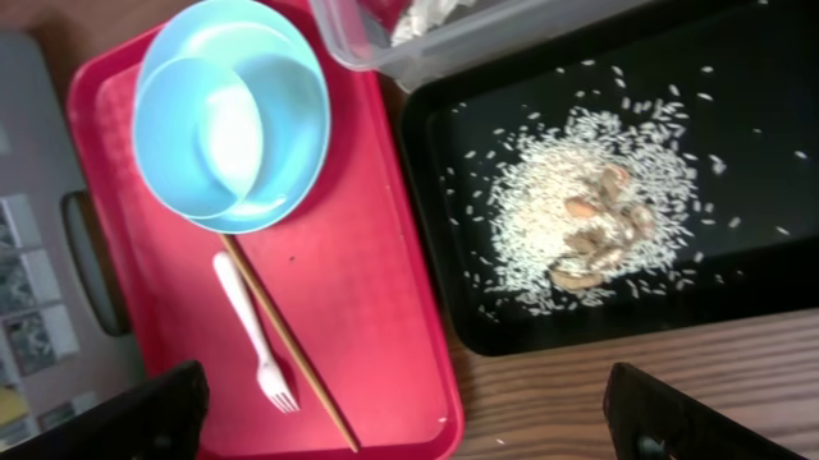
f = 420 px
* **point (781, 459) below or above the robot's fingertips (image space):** below
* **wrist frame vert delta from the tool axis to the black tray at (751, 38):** 73 mm up
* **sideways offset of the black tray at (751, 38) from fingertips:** 204 mm to the right
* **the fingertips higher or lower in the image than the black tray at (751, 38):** lower
